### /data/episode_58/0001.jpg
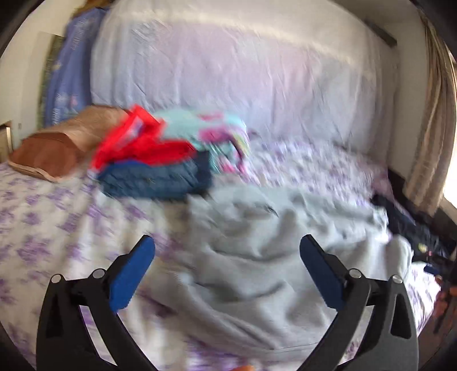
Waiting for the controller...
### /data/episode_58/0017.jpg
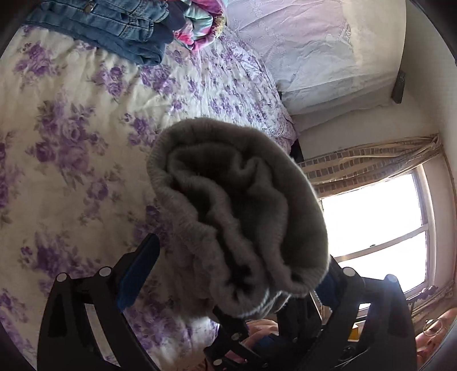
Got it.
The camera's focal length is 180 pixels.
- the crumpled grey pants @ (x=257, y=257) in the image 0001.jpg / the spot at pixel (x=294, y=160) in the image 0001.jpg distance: 24.3 inches.
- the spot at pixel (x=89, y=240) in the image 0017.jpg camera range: 3.9 inches.
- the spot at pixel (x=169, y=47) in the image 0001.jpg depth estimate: 23.5 inches.
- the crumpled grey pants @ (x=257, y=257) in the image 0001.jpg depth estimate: 9.7 inches.
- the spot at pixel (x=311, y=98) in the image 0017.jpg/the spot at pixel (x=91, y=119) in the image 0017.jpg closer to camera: The spot at pixel (x=91, y=119) in the image 0017.jpg.
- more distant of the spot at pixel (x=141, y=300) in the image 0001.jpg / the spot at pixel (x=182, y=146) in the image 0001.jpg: The spot at pixel (x=182, y=146) in the image 0001.jpg.
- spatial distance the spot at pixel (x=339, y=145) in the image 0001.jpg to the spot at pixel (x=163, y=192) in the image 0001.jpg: 36.9 inches.
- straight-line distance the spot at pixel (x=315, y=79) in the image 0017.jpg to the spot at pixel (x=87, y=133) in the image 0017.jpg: 41.3 inches.
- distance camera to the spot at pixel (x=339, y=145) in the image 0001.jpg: 32.9 inches.
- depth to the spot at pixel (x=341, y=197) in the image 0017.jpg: 45.5 inches.
